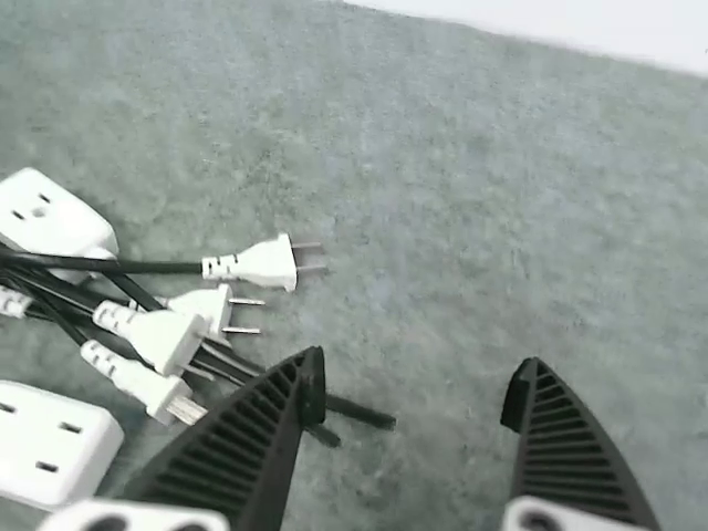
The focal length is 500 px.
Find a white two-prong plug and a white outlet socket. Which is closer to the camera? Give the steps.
White two-prong plug: pixel (267, 264), depth ≈ 21.1 cm
White outlet socket: pixel (60, 441), depth ≈ 15.4 cm
Comparison: 15.4 < 21.1
Answer: white outlet socket
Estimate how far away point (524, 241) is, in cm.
24.6
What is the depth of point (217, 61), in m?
0.285
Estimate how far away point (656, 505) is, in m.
0.186
